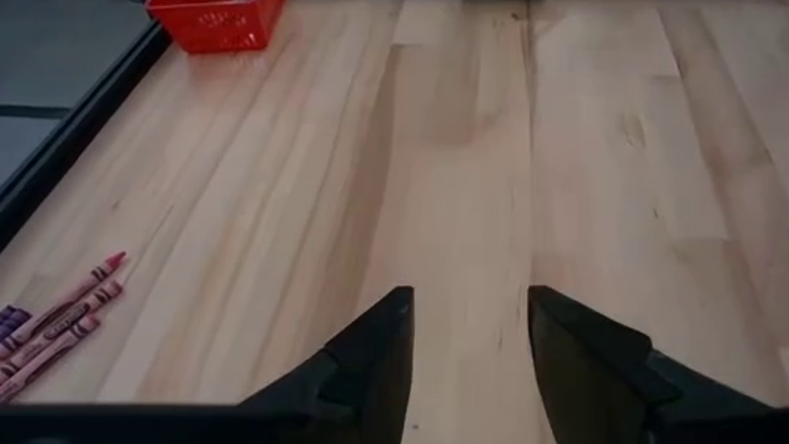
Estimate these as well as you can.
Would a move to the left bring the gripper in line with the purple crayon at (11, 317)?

yes

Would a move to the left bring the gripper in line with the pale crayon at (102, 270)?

yes

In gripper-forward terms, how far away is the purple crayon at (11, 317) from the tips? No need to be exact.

17 centimeters

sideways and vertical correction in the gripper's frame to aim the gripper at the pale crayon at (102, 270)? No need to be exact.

24 centimeters left, then 9 centimeters down

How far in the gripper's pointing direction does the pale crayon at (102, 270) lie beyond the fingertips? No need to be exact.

20 centimeters

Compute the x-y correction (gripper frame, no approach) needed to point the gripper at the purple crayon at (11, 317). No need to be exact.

29 centimeters left, then 10 centimeters down

